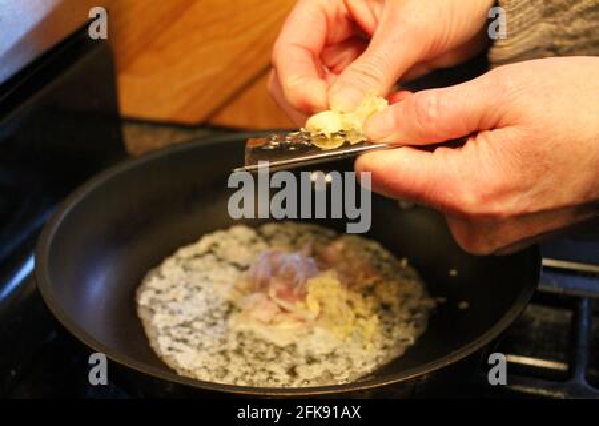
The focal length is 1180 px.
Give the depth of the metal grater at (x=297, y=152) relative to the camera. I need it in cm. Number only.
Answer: 56.9
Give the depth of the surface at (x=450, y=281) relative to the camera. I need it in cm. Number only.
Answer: 68.1
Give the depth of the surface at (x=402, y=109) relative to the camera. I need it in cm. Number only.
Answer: 55.8
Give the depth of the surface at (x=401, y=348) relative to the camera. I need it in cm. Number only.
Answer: 63.3
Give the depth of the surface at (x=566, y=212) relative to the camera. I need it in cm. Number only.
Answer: 56.7
